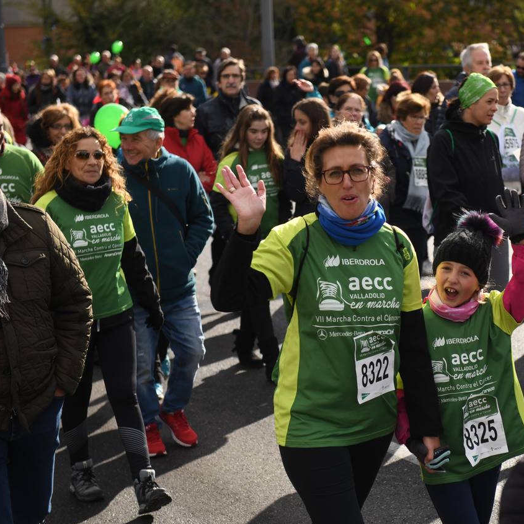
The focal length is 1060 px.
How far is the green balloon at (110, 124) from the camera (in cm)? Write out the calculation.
Endpoints: (122, 105), (112, 149)
Actual size ≈ 34.5 cm
Apparent size = √((122 - 112)² + (149 - 105)²) = 45 px
Depth = focal length · actual size / apparent size = 1060 · 34.5 / 45 = 812.7 cm
